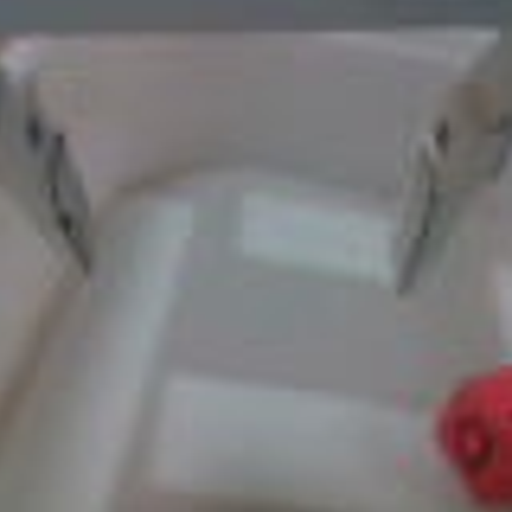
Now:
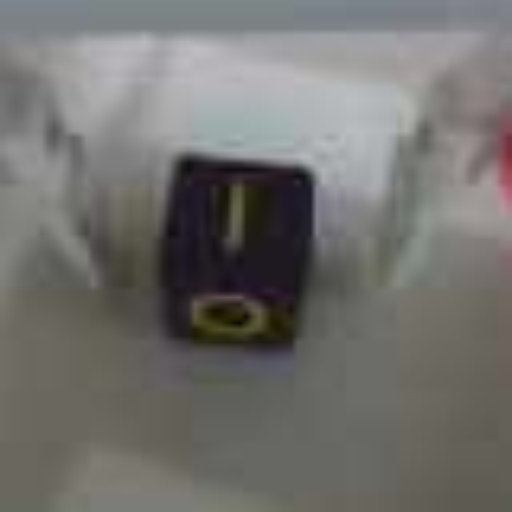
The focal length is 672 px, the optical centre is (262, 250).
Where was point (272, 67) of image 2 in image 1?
[254, 388]
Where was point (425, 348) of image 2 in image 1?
out of view
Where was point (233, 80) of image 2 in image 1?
[224, 407]
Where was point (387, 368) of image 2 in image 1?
out of view
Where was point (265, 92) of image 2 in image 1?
[253, 415]
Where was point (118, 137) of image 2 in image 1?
[134, 486]
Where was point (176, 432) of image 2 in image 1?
out of view
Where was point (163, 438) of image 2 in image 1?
out of view
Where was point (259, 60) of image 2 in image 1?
[242, 383]
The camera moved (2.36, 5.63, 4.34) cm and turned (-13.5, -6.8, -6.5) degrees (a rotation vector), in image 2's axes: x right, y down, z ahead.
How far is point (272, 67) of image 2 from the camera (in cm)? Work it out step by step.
Match in image 1: (254, 388)
Lens distortion: small
Corrected for the turn = (254, 388) rotated by (13.5, 6.8, 6.5) degrees = (327, 231)
Parallax in y = 231 − 67 = 164 px
Pixels from centre = 231 − 250 = -19 px
Depth = (focal length × move down − pixels from centre × move ahead) / parallax = (672 × 5.63 − (-19) × 4.34) / 164 = (3783.36 − (-82.46)) / 164 = 3865.82 / 164 = 23.6 cm
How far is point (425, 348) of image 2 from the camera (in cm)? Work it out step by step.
Match in image 1: out of view, so can't triangulate
Estimated depth ≈ 18.2 cm
